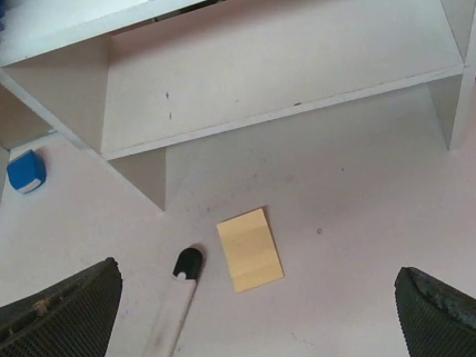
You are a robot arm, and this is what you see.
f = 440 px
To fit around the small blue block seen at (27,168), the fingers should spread 5 centimetres.
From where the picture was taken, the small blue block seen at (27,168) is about 57 centimetres away.
